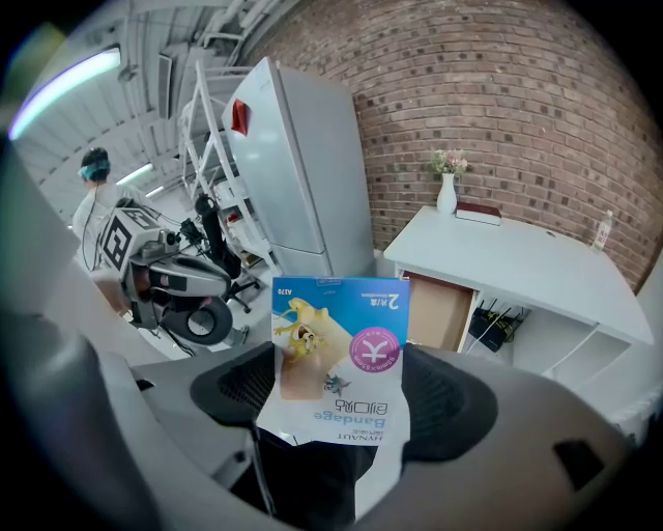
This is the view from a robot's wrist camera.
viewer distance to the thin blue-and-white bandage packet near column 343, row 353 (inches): 3.3
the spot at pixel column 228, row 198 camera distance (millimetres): 1104
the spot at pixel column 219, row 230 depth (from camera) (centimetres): 134.2
